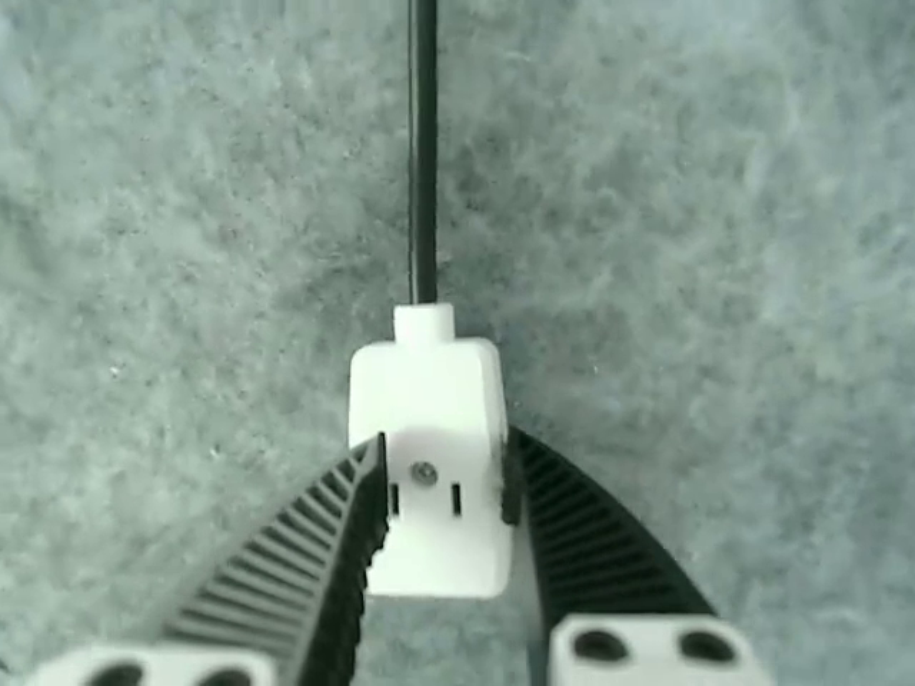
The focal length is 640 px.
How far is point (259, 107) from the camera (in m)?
0.123
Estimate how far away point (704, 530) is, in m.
0.136
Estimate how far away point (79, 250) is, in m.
0.125
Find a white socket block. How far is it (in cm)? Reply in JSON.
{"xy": [423, 386], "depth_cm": 11.4}
